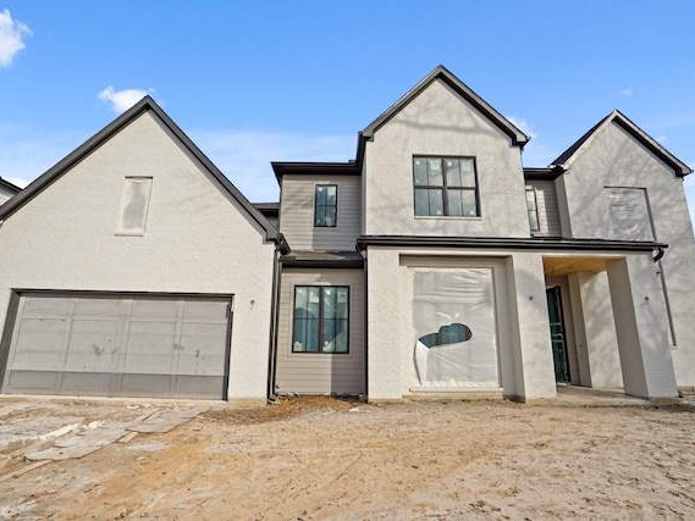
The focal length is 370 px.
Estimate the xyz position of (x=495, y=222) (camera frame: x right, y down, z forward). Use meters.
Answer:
(4.21, -1.08, 10.41)

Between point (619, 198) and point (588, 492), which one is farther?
point (619, 198)

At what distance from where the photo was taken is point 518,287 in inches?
371

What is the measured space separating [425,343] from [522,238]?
400 centimetres

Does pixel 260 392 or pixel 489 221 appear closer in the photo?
pixel 260 392

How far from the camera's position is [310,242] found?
1200 centimetres

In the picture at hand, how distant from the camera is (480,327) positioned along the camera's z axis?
9.58m

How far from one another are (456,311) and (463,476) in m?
5.87

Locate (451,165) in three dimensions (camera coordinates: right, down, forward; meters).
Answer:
(3.12, -2.86, 10.98)

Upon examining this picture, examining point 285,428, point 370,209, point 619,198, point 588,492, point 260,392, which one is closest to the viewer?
point 588,492

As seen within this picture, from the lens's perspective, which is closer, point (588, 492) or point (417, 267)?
point (588, 492)

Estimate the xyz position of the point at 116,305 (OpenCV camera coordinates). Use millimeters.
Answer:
(-5816, 1137, 9229)

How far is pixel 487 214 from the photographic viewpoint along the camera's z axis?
1047 cm

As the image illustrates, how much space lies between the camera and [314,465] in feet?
14.6

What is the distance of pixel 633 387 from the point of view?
30.9 ft

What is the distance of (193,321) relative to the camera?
9.12m

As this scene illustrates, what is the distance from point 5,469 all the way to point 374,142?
10151 mm

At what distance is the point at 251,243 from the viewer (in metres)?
9.39

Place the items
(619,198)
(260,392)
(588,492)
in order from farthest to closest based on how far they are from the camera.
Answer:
(619,198)
(260,392)
(588,492)

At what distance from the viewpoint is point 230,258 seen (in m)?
9.31

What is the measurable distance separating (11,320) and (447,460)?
420 inches

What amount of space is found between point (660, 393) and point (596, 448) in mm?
5595

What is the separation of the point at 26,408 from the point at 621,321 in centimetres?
1437
